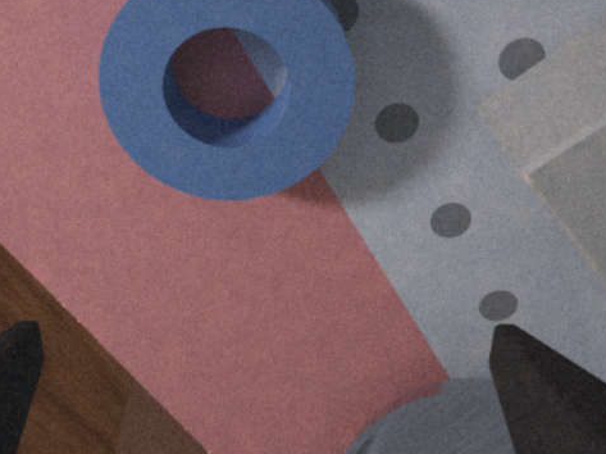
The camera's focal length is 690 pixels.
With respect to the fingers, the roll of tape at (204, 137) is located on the left.
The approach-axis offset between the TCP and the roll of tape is 0.10 meters.
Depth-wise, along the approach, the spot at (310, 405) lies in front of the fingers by 0.12 meters.
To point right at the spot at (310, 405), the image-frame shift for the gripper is down.
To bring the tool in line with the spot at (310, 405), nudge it right.
